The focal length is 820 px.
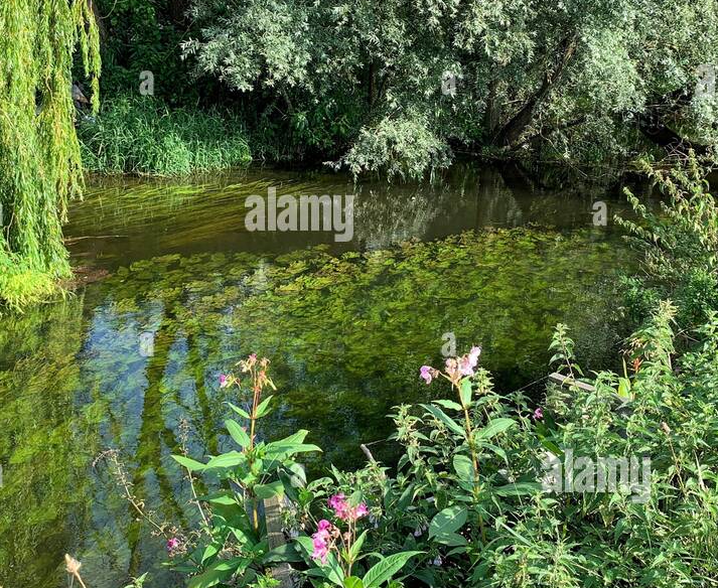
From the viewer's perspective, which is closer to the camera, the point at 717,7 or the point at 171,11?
the point at 717,7

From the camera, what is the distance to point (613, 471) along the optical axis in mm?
3077

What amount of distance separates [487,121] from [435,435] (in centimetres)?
1121

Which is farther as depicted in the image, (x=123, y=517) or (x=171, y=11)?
(x=171, y=11)

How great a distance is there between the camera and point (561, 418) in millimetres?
3844

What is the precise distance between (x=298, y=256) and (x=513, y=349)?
136 inches

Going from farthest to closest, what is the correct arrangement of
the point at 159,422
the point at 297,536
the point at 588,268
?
the point at 588,268 > the point at 159,422 > the point at 297,536

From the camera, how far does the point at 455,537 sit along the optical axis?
2.97 metres

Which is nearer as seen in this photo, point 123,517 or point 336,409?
point 123,517

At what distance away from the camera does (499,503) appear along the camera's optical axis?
3099mm

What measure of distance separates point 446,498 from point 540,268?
5.99 metres

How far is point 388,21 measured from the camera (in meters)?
12.1

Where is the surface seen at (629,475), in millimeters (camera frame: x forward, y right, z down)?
(3021, 960, 645)

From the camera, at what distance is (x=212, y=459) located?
2.63 metres

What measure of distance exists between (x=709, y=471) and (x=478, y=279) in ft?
19.2

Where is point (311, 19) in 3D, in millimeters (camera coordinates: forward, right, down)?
(12339, -732, -4210)

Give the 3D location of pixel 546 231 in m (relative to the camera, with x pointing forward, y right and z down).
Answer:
(10.59, 2.37, -0.81)

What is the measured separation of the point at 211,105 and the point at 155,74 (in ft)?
4.07

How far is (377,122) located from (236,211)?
295 cm

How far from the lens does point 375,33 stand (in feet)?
39.5

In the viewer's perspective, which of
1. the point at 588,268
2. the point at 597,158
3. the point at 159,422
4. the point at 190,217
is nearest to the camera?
the point at 159,422

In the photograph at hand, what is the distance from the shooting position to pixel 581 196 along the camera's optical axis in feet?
41.3

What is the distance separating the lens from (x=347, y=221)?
36.5ft
